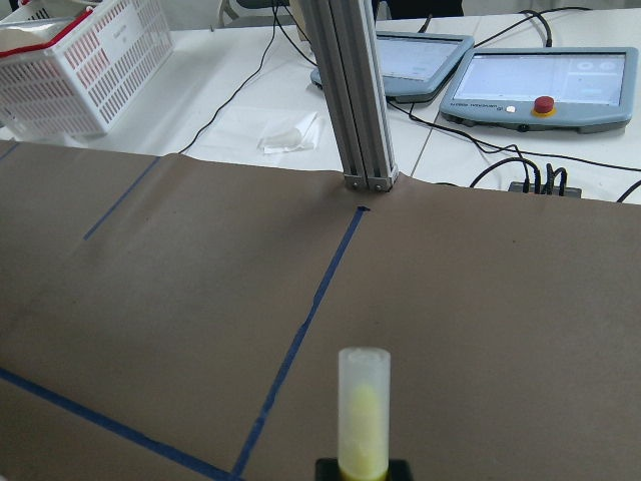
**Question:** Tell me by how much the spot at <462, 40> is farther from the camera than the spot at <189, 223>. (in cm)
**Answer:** 30

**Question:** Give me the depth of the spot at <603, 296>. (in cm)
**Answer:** 44

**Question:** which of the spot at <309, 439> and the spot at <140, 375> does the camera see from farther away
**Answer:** spot at <140, 375>

